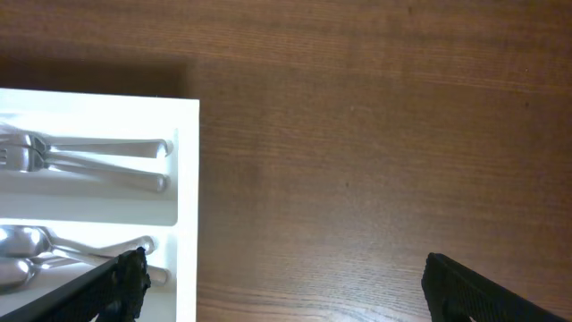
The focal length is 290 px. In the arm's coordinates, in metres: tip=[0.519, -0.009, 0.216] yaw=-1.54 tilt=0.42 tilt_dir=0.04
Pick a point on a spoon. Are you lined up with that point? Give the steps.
Spoon: pixel (19, 269)
Going straight down, the gripper lands at: (284, 191)
Gap right in the picture ~ -0.278 m
Gap up in the picture ~ -0.084 m
Picture right, in the arm's axes = (cos(yaw), sin(yaw)) = (cos(-1.54), sin(-1.54)) = (0.031, -1.000)
Picture up, in the arm's axes = (-sin(yaw), cos(yaw)) = (1.000, 0.031)
Move = gap right * picture right + gap up * picture up = -0.278 * (0.031, -1.000) + (-0.084) * (1.000, 0.031) = (-0.093, 0.275) m
Goal = tip + move = (0.519, -0.009) + (-0.093, 0.275) = (0.426, 0.266) m
Length of the move = sqrt((-0.093)**2 + 0.275**2) = 0.290 m
Lined up (within 0.02 m)? 0.290 >= 0.02, so no
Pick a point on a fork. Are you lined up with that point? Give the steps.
Fork: pixel (21, 159)
Going straight down, the gripper lands at: (284, 191)
Gap right in the picture ~ -0.272 m
Gap up in the picture ~ 0.031 m
Picture right, in the arm's axes = (cos(yaw), sin(yaw)) = (cos(-1.54), sin(-1.54)) = (0.031, -1.000)
Picture up, in the arm's axes = (-sin(yaw), cos(yaw)) = (1.000, 0.031)
Move = gap right * picture right + gap up * picture up = -0.272 * (0.031, -1.000) + 0.031 * (1.000, 0.031) = (0.023, 0.273) m
Goal = tip + move = (0.519, -0.009) + (0.023, 0.273) = (0.542, 0.264) m
Length of the move = sqrt(0.023**2 + 0.273**2) = 0.274 m
Lined up (within 0.02 m)? 0.274 >= 0.02, so no
